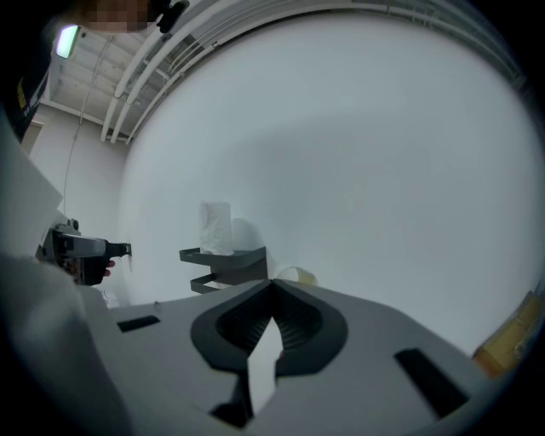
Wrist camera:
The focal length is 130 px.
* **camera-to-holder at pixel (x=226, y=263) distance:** 176 mm
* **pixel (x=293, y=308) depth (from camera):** 74 mm
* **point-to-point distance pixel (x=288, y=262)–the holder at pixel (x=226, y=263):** 116 mm
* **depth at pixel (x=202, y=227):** 212 mm
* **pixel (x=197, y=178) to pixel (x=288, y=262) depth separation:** 112 mm
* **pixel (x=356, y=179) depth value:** 199 mm
